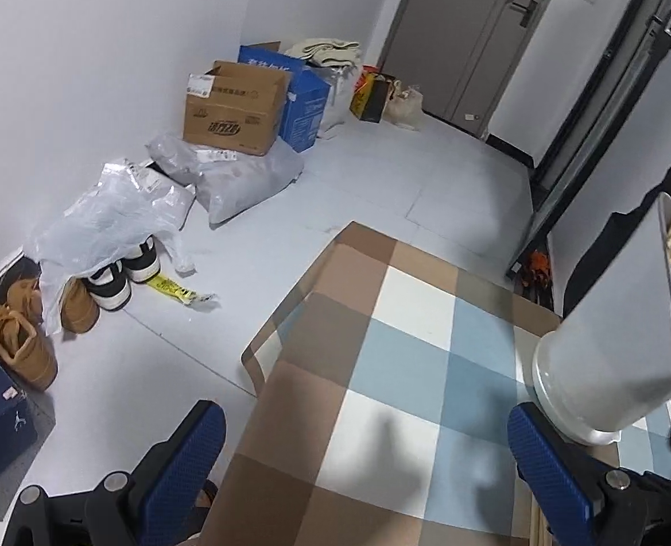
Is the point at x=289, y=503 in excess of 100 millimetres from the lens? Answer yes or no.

yes

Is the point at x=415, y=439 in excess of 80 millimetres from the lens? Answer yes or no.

yes

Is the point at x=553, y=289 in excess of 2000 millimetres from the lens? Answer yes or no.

no

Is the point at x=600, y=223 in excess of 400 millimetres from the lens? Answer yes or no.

yes

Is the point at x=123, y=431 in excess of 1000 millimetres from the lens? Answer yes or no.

no

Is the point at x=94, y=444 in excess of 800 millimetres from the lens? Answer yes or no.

no

